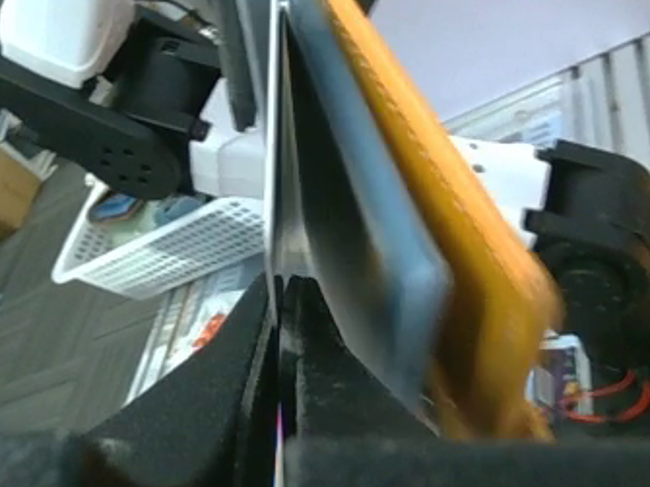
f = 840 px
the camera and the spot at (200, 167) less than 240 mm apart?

Nope.

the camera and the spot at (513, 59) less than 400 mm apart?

Nope.

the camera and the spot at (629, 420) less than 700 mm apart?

Yep.

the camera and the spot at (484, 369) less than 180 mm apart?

Yep.

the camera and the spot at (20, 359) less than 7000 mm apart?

Yep.

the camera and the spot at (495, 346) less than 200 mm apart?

Yep.

